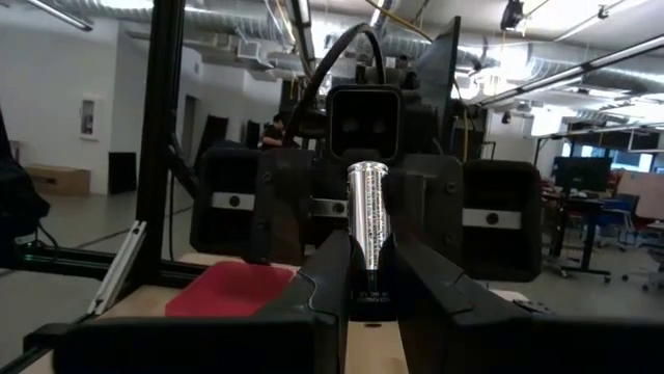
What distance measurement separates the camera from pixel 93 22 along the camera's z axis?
481.1 centimetres

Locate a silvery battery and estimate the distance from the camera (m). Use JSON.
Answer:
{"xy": [369, 197], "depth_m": 0.108}

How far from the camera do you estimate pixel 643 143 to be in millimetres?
4831

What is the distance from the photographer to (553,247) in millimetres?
4328

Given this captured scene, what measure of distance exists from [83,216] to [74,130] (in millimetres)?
1750

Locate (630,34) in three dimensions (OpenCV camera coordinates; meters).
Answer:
(3.344, -1.753, 3.783)

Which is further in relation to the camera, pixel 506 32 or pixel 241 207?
pixel 506 32

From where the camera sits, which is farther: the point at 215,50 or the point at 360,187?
the point at 215,50

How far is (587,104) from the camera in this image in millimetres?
4956

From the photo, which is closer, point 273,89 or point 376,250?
point 376,250

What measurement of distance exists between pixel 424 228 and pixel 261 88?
552.6 cm

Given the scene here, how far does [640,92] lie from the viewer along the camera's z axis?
4578 millimetres

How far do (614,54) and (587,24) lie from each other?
525 mm

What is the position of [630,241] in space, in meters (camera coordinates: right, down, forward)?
(4.082, 0.720, 4.608)

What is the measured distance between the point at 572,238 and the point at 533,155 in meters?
1.372

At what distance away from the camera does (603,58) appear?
13.055 feet

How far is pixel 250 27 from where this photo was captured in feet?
14.553

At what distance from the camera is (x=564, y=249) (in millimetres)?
4423
